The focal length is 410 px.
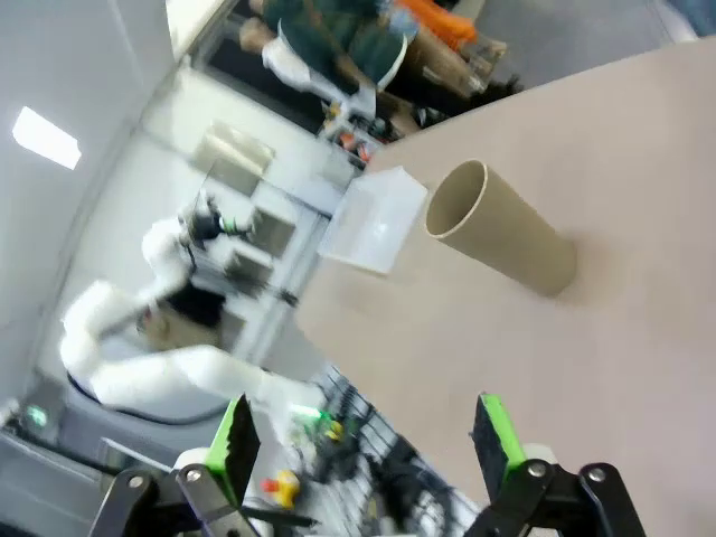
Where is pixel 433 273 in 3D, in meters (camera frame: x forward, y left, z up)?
(0.641, -0.113, 0.010)

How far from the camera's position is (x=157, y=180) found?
11.774ft

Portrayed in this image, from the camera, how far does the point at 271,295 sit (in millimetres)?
4161

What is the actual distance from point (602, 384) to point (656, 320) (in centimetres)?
7.6

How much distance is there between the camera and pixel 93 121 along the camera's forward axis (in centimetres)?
245.0

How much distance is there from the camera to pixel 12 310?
92.27 inches

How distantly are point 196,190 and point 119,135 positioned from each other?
0.975 m

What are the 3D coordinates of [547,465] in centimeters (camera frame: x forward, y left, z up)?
(9.2, -4.9, -4.9)

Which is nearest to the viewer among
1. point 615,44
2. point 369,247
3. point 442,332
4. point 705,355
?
point 705,355

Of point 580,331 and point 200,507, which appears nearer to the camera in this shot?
point 200,507

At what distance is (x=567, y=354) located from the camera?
36.4 centimetres

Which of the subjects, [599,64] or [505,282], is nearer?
[505,282]

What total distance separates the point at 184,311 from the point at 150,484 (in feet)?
13.303

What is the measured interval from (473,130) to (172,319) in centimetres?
373.1

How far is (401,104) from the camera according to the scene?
7.953ft

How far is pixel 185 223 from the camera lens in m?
1.075

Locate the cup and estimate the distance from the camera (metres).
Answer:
[500,228], 0.346 metres

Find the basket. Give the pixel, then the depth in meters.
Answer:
(377, 219), 0.806 meters

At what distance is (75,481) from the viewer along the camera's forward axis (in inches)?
103.89
